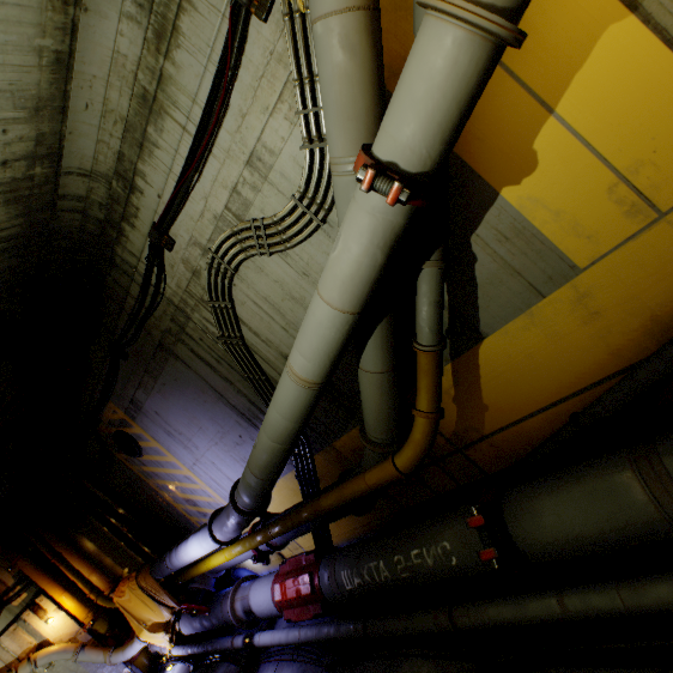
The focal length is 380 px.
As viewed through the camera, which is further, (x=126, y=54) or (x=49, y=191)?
(x=49, y=191)

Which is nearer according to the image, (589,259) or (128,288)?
(589,259)

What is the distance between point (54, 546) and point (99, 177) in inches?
493

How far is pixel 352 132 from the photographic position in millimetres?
2913

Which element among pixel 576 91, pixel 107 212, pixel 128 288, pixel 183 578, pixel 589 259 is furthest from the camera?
pixel 183 578

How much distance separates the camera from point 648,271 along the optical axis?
332 centimetres

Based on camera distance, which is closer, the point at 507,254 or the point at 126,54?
the point at 507,254

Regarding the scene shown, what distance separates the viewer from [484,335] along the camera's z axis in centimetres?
417

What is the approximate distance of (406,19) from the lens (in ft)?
9.91

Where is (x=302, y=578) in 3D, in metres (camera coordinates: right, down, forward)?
(-0.57, 3.92, 6.31)

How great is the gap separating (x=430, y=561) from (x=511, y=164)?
424cm

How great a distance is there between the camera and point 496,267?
3.76m

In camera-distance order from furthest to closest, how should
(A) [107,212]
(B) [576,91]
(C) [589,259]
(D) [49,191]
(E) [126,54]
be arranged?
(A) [107,212], (D) [49,191], (E) [126,54], (C) [589,259], (B) [576,91]

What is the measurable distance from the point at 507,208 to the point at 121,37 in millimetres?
4322

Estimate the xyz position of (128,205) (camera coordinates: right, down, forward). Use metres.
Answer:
(-2.88, -1.82, 5.14)

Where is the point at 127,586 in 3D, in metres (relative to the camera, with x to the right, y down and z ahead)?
(-5.84, 6.93, 10.64)

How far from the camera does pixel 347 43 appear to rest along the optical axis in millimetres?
2631

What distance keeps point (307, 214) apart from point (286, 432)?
2447 mm

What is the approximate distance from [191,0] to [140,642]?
14481mm

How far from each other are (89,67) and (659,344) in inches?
251

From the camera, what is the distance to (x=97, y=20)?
3.71m

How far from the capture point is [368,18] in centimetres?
260

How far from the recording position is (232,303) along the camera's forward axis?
524 centimetres
